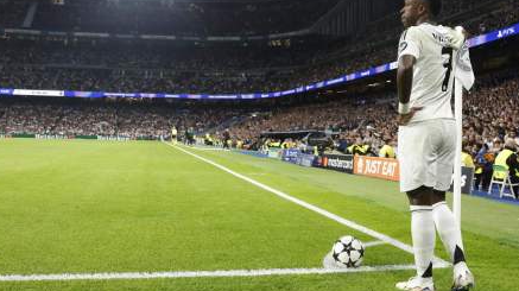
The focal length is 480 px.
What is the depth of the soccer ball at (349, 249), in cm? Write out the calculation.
Endpoints: (330, 251), (364, 251)
Actual size ≈ 31.4 cm
Apparent size = 364 − 330 = 34 px
Distance = focal length × actual size ÷ apparent size = 480 × 31.4 ÷ 34 = 443.3 cm
